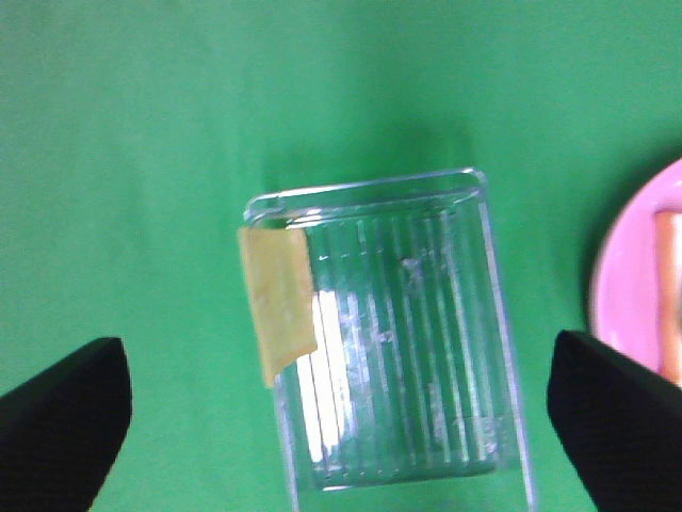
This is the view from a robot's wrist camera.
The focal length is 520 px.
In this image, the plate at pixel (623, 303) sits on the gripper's right.
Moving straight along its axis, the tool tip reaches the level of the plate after 18.5 cm.
